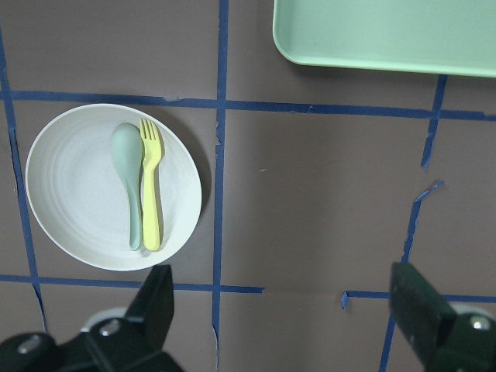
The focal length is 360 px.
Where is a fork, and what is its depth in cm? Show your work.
Location: (149, 132)
Opposite edges: (150, 120), (153, 250)
Size in the image = √((153 - 150)² + (250 - 120)²) = 130 px
Actual size ≈ 15.7 cm
Distance from the camera = focal length × actual size / size in the image = 360 × 15.7 / 130 = 43.5 cm
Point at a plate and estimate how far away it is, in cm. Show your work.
Location: (76, 194)
Opposite edges: (49, 123), (177, 251)
Size in the image = √((177 - 49)² + (251 - 123)²) = 181 px
Actual size ≈ 20.1 cm
Distance from the camera = focal length × actual size / size in the image = 360 × 20.1 / 181 = 40.0 cm
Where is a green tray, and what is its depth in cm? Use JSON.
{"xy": [436, 36], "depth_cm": 38.1}
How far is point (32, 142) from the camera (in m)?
0.42
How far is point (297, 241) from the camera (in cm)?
45.7
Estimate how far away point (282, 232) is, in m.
0.45
